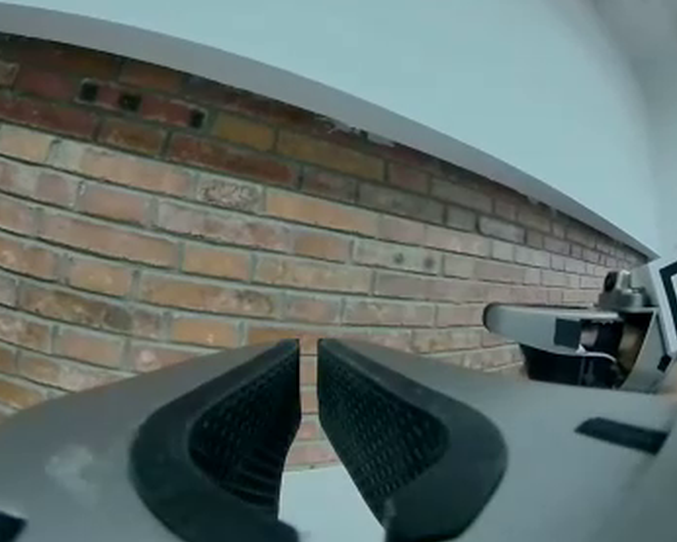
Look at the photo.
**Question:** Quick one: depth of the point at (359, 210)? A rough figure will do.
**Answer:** roughly 0.56 m

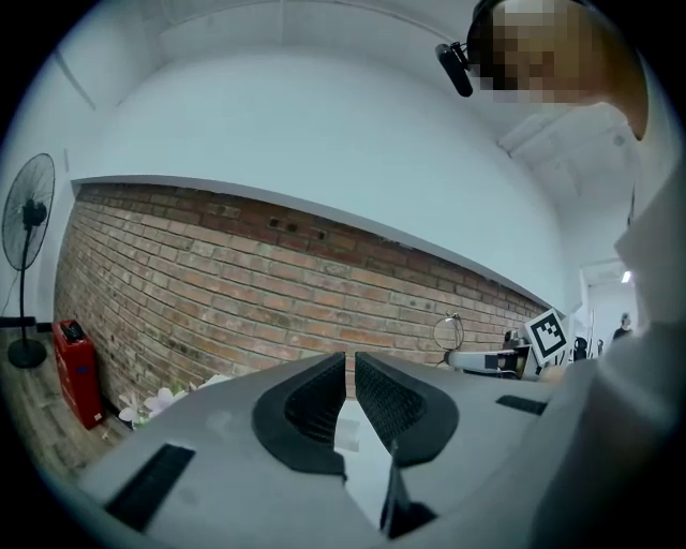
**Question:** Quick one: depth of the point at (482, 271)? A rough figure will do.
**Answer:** roughly 0.67 m

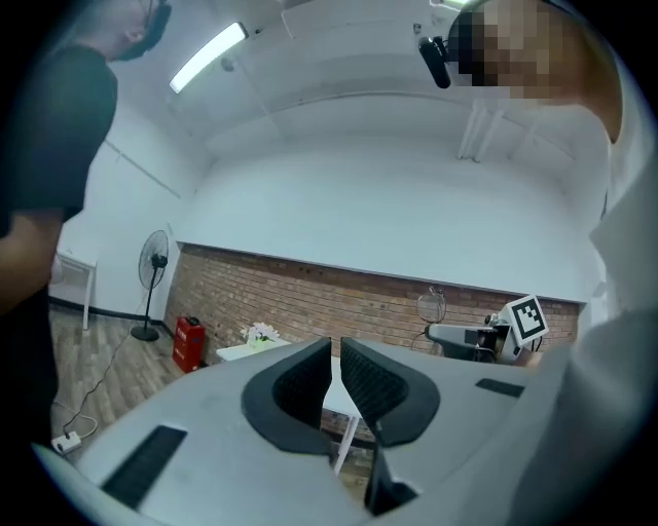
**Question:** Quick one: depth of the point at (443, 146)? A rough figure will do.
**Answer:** roughly 1.21 m

